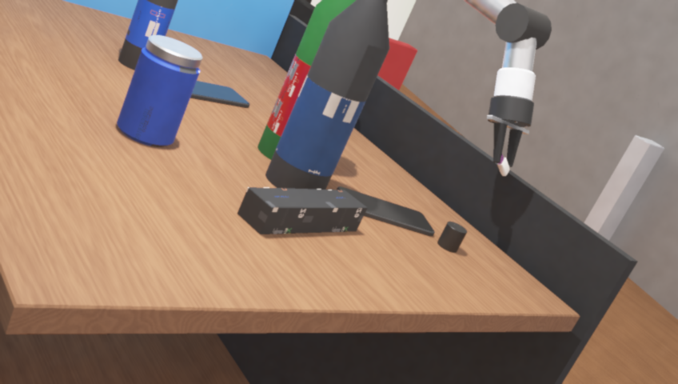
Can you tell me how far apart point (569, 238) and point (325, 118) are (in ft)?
1.399

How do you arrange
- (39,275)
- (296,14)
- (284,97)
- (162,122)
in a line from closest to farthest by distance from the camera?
(39,275)
(162,122)
(284,97)
(296,14)

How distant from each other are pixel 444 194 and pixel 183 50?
0.569 m

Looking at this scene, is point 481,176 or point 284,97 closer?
point 284,97

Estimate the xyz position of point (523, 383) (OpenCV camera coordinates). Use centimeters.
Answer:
(28.6, 29.7, 122.7)

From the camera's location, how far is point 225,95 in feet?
4.485

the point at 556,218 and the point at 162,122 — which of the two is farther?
the point at 556,218

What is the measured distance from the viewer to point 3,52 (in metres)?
1.129

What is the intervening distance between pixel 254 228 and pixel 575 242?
517 millimetres

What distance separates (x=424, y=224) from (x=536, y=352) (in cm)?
26.5

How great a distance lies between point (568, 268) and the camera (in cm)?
119.0

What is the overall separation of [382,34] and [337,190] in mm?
215

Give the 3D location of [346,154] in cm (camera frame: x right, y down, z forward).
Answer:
(1.3, -6.6, 138.3)

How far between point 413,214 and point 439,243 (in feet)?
0.250

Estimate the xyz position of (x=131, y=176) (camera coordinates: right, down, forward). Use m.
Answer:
(-0.245, -0.018, 0.933)

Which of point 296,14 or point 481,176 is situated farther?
point 296,14

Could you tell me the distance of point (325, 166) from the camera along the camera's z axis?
3.563ft

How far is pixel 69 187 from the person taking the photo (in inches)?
33.20

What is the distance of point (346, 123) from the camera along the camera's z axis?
1067 millimetres

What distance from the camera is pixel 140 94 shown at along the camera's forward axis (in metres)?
1.011

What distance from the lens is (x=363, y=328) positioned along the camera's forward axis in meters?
0.882

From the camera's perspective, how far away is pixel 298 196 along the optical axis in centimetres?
99.0

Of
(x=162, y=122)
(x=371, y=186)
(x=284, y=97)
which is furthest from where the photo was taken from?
(x=371, y=186)
